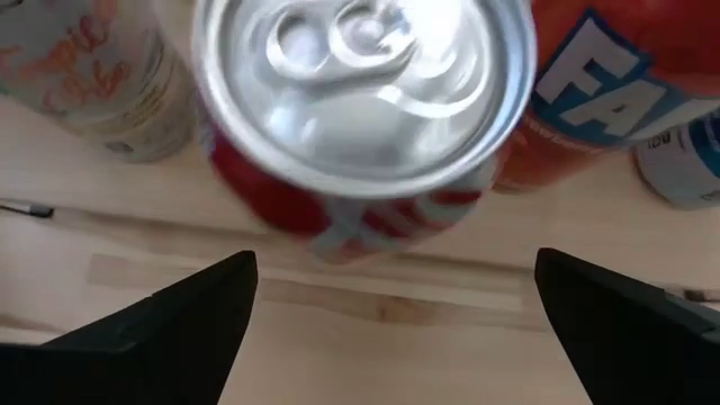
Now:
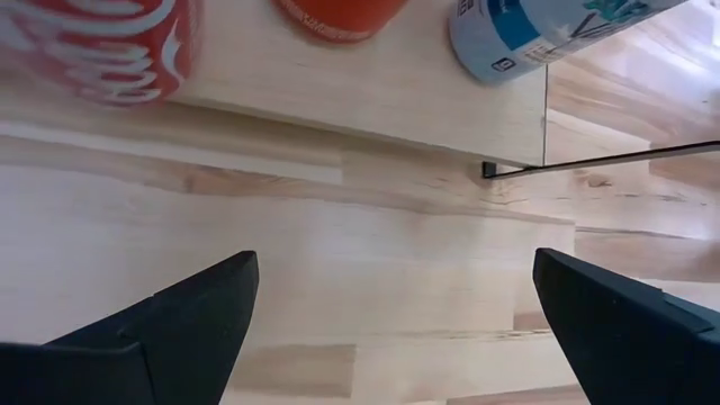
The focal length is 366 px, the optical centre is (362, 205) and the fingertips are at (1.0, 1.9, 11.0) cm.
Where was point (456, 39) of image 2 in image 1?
[647, 169]
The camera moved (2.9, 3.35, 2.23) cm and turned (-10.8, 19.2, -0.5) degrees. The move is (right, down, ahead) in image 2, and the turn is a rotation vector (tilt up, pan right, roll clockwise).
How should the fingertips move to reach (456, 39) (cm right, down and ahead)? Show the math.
Match in image 1: (647, 169)
Lens distortion: small
With the camera's turn undone = (647, 169) rotated by (10.8, -19.2, 0.5) degrees = (492, 111)
Parallax in y = 111 - 39 = 72 px
Pixels from centre = 111 - 205 = -94 px
Depth = (focal length * move down - pixels from centre * move ahead) / parallax = (366 * 3.35 - (-94) * 2.23) / 72 = (1226.1 - (-209.62)) / 72 = 1435.72 / 72 = 19.9 cm
Right of the camera = (x - centre x) * depth / focal length = (456 - 362) * 19.9 / 366 = 5.1 cm
Down from the camera = (y - centre y) * depth / focal length = (39 - 205) * 19.9 / 366 = -9.0 cm
Offset = (right, down, depth) - fingertips = (5.1, -9.0, 19.9) - (1.0, 1.9, 11.0) = (4.1, -10.9, 8.9) cm
Would closing now pinch that exact spot? no
